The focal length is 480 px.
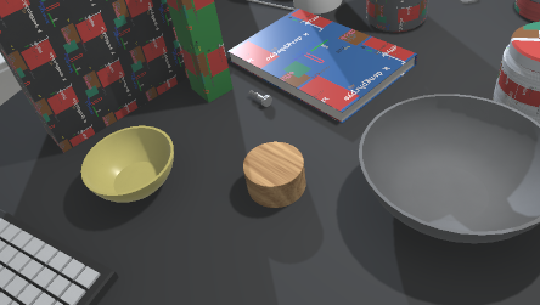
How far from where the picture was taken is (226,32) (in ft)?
2.386

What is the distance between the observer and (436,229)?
0.385 m

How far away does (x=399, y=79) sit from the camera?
1.966ft

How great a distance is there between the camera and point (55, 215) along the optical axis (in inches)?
19.98

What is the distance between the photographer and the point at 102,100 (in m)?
0.577

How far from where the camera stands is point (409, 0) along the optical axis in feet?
2.068

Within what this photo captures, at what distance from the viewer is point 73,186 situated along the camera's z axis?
535 millimetres

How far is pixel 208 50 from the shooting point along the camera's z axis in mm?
565

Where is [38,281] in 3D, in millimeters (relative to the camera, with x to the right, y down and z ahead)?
(-215, 119, 432)

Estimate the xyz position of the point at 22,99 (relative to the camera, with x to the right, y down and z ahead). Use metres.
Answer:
(-0.364, -0.079, 0.669)

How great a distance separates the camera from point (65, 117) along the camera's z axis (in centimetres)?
55.3

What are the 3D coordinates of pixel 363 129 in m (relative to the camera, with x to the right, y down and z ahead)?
(0.102, -0.027, 0.546)
